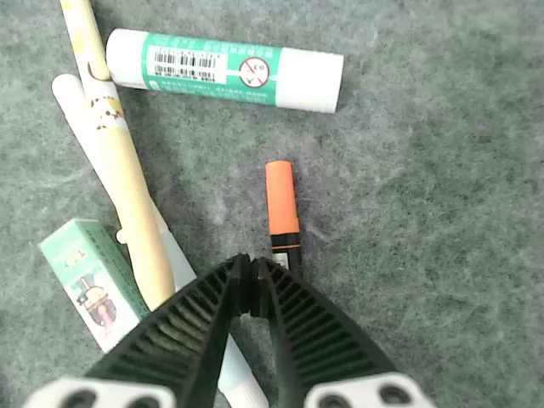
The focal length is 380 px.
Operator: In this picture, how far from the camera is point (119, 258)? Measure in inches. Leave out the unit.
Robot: 5.7
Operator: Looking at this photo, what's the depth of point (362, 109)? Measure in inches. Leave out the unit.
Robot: 5.6
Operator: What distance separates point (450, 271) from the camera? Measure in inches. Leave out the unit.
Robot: 5.3
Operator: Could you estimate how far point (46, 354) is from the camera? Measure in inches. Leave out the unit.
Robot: 5.4
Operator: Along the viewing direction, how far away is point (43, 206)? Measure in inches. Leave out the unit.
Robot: 5.7
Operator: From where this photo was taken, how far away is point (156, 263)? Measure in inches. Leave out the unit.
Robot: 5.3
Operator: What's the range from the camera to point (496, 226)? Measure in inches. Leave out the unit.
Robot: 5.3
